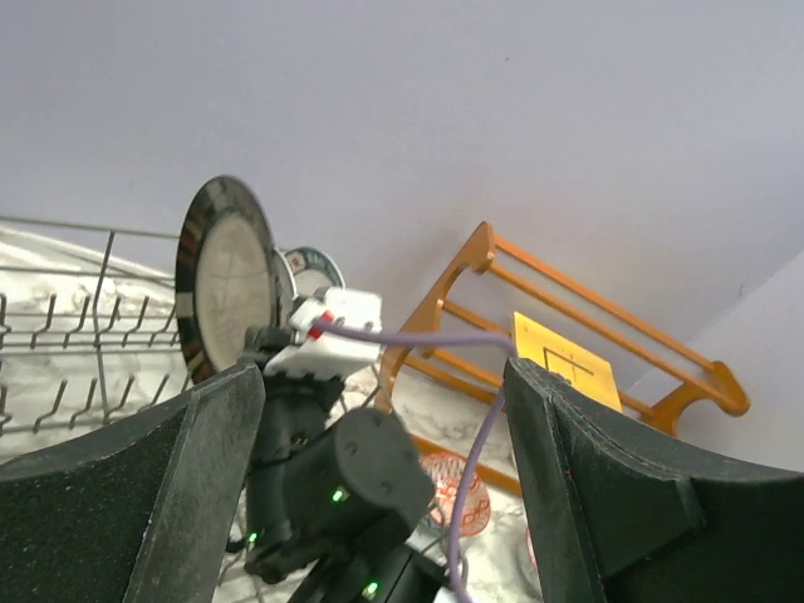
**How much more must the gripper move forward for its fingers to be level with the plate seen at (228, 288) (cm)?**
24.0 centimeters

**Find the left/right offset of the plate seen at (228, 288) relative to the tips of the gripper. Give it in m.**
left: 0.164 meters

